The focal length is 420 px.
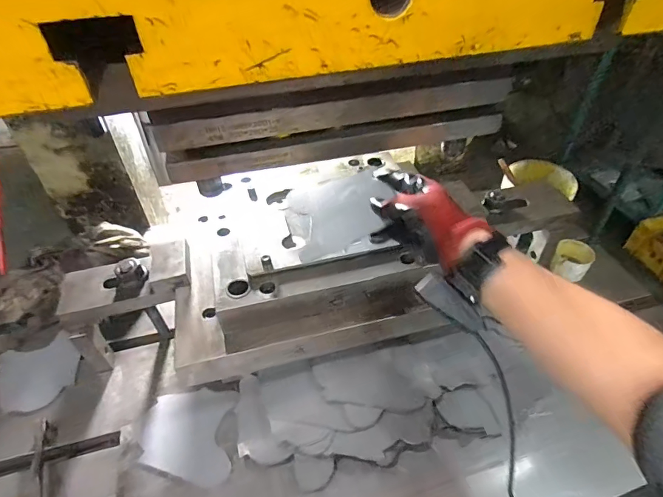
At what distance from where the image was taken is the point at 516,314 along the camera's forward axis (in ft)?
1.27

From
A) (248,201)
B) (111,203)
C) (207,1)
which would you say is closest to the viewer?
(207,1)

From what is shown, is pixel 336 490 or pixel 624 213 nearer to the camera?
pixel 336 490

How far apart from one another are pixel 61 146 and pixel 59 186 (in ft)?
0.28

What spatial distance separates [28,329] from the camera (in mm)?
727

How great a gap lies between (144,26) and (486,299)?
35.6cm

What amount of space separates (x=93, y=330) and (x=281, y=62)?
0.56 meters

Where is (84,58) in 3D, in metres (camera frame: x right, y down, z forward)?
(-0.162, -0.125, 0.273)

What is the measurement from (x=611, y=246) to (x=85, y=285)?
2223mm

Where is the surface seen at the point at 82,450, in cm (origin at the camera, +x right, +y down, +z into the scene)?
(-36.0, 29.2, 60.2)

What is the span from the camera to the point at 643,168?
201.2 cm

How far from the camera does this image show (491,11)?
0.24 m

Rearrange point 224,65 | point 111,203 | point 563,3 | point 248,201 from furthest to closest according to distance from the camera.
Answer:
1. point 111,203
2. point 248,201
3. point 563,3
4. point 224,65

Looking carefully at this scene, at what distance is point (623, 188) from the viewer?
2083 mm

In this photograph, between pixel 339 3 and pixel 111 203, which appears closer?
pixel 339 3

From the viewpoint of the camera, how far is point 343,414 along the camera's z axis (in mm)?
538

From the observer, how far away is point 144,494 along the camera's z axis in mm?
537

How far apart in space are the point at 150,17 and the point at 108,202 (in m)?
0.77

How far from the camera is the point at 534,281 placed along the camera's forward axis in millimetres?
373

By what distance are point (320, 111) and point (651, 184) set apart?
2287 mm

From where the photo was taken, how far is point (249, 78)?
0.23 meters

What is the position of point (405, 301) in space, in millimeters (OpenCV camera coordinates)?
(97, 69, 544)

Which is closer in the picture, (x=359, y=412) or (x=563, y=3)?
(x=563, y=3)
